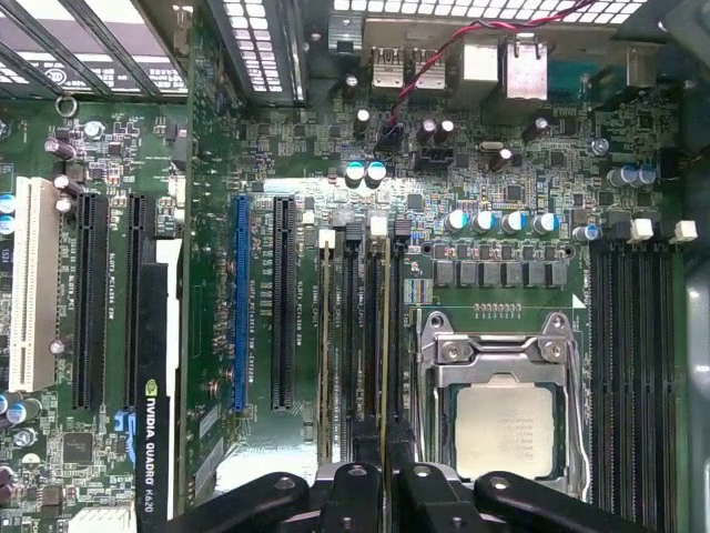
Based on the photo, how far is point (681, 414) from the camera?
0.201 metres

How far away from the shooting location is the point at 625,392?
19.8cm

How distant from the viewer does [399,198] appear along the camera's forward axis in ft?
0.652

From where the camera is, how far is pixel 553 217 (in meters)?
0.196

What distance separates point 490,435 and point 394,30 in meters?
0.172

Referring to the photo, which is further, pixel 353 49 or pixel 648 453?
pixel 648 453

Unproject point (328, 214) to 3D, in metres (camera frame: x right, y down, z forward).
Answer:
(-0.012, -0.025, 0.196)

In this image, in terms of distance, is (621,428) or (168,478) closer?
(168,478)

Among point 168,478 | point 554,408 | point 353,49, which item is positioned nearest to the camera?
point 168,478

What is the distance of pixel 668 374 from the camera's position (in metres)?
0.199

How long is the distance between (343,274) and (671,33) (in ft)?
0.522

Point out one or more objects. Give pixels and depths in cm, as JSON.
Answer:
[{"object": "socket", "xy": [499, 412], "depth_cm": 19.0}, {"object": "graphics card", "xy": [150, 445], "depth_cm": 12.1}]

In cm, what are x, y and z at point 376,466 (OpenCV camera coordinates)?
(0.6, 5.5, 12.4)

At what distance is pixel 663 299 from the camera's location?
0.200m

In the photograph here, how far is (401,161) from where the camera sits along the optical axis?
0.199 m

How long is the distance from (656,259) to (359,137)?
148 millimetres

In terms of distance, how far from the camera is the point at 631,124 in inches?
8.16

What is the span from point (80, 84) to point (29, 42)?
30mm
